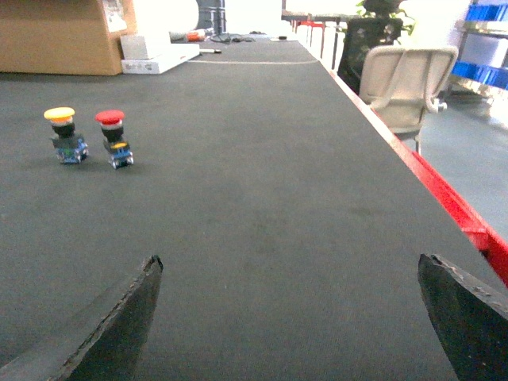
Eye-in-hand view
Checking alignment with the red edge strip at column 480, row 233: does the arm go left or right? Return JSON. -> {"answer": "right"}
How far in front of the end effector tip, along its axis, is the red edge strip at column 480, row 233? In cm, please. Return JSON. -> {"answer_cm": 22.7}
